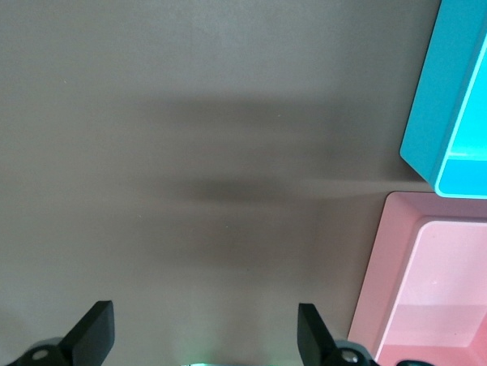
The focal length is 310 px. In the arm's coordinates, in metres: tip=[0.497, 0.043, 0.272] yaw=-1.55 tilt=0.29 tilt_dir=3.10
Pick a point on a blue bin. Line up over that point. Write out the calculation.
Blue bin: pixel (444, 142)
Spot straight below the gripper: (222, 158)
Error right in the image ~ 0.225 m
Error up in the image ~ 0.042 m
Image right, in the arm's axes = (cos(yaw), sin(yaw)) = (cos(-1.55), sin(-1.55)) = (0.021, -1.000)
Image up, in the arm's axes = (-sin(yaw), cos(yaw)) = (1.000, 0.021)
Move = error right * image right + error up * image up = 0.225 * (0.021, -1.000) + 0.042 * (1.000, 0.021) = (0.047, -0.224) m
Target = tip + move = (0.497, 0.043) + (0.047, -0.224) = (0.544, -0.181) m
Distance to move = sqrt(0.047**2 + (-0.224)**2) = 0.229 m
Lined up before the move (within 0.02 m)? 0.229 >= 0.02, so no
